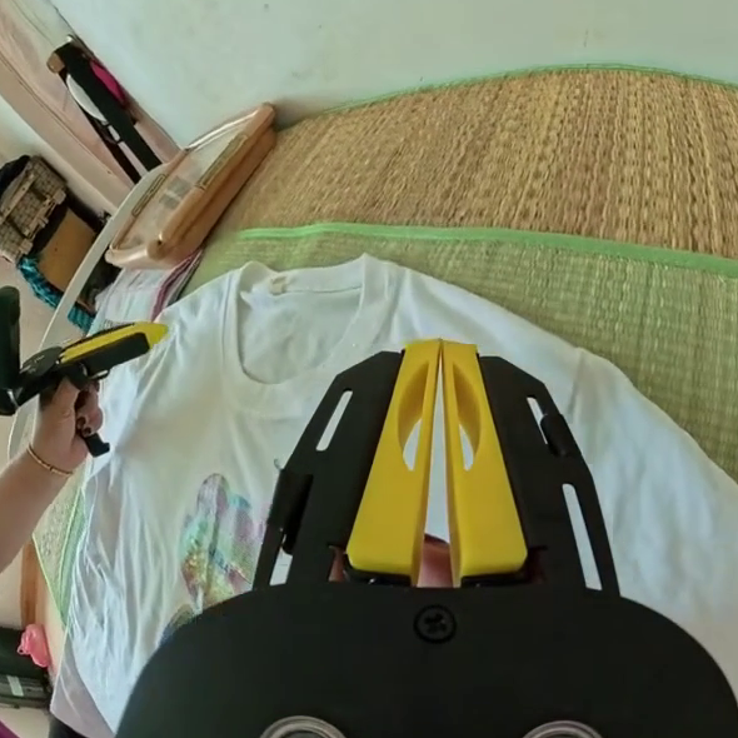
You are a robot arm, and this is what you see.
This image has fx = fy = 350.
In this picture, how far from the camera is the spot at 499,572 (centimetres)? Its depth is about 5.7 centimetres.
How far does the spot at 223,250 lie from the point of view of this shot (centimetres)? Depth: 43.9 centimetres.
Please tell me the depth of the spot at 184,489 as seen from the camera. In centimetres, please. Close to 30.6 centimetres.
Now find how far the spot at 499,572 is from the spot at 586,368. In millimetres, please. My estimate is 149 millimetres.
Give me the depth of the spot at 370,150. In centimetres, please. It's roughly 35.9 centimetres from the lens.
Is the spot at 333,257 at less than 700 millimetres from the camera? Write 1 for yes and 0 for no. 1
